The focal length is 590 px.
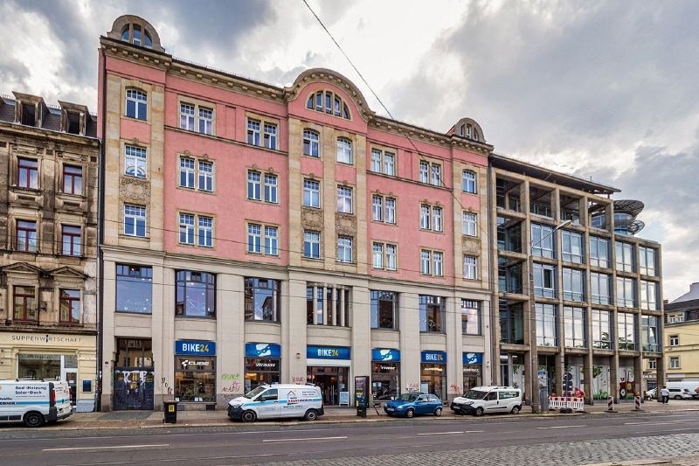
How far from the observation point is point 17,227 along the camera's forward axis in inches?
1201

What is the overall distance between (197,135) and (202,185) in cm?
302

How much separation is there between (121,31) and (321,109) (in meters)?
13.2

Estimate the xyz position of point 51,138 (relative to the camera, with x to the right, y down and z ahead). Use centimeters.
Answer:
(-1601, -506, 3156)

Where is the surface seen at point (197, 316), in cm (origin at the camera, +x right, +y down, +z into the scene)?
(-871, 479, 3362)

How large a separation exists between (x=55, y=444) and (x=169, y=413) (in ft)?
25.9

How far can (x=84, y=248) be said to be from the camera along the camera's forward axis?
3152 centimetres

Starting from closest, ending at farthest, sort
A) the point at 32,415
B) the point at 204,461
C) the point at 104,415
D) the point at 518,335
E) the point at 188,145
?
the point at 204,461 → the point at 32,415 → the point at 104,415 → the point at 188,145 → the point at 518,335

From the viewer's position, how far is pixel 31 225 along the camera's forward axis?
30906 millimetres

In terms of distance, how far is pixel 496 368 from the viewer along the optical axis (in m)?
44.0

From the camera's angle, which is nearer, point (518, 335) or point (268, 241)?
point (268, 241)

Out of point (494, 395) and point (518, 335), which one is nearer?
point (494, 395)

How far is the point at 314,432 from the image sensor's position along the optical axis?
23047 millimetres

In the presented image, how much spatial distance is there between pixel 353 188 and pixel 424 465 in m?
27.2

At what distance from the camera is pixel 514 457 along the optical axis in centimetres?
1603

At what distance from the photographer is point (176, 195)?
3428 cm

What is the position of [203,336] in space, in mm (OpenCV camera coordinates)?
(-8317, 5859, 33438)

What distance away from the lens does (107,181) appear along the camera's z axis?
1261 inches

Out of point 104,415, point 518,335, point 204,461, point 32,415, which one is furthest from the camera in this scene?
point 518,335

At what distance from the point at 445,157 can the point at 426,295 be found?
10.8 m

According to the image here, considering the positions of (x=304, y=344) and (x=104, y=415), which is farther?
(x=304, y=344)

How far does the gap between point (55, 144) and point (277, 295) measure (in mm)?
15103

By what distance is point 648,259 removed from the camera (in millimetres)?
56844
